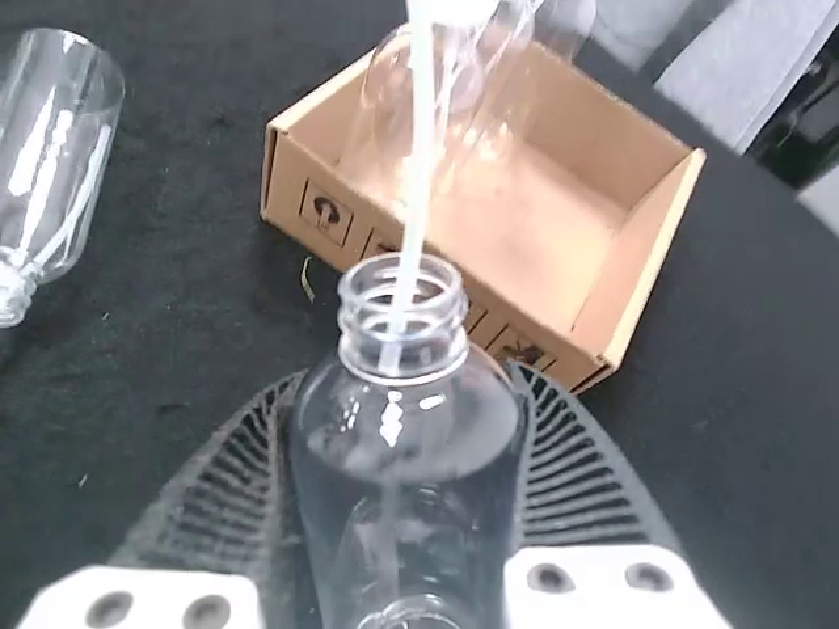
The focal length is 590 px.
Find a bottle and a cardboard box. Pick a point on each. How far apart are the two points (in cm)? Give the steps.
Bottle: pixel (407, 461), depth ≈ 10.7 cm
Cardboard box: pixel (557, 245), depth ≈ 31.3 cm
Difference in the image plane ≈ 9.9 cm
Depth difference = 31.3 - 10.7 = 20.6 cm
Straight-line distance = sqrt(difference in the image plane^2 + depth difference^2) = sqrt(9.9^2 + 20.6^2) = 22.9 cm
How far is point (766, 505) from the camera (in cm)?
27.0
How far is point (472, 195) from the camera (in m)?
0.313
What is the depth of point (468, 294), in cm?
22.2
